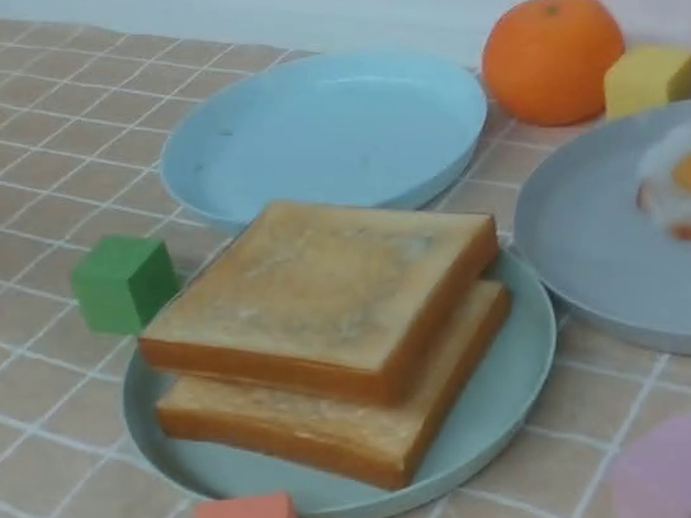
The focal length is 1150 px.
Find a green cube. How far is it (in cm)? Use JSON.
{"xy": [126, 281], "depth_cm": 53.4}
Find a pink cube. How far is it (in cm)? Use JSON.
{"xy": [684, 459], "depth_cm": 38.2}
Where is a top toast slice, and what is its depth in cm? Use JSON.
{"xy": [311, 315], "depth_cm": 46.1}
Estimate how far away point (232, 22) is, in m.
0.830
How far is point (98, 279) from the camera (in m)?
0.541
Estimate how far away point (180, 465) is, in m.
0.471
